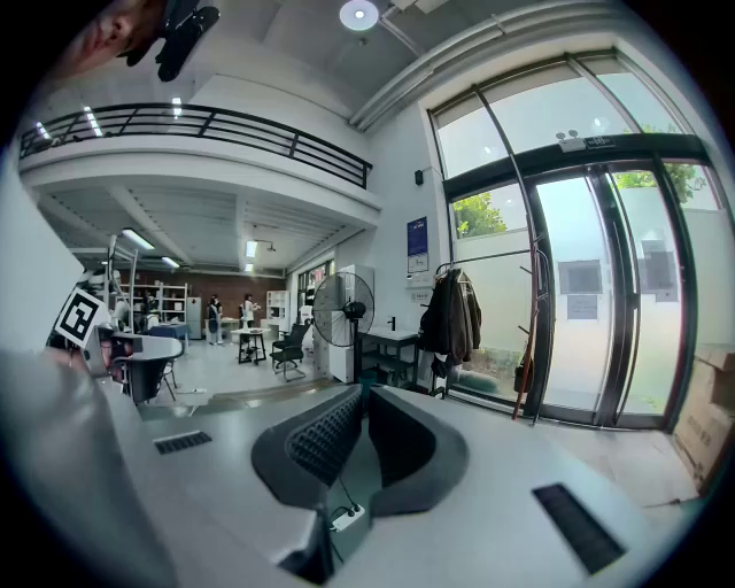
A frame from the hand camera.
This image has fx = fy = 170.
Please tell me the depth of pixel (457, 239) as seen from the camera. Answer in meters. 1.96 m
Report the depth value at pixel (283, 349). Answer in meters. 2.90 m
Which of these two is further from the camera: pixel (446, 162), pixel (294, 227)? pixel (294, 227)
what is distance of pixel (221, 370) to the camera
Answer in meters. 2.70 m
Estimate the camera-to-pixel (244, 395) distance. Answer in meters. 1.80 m
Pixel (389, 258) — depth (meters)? 2.38 m
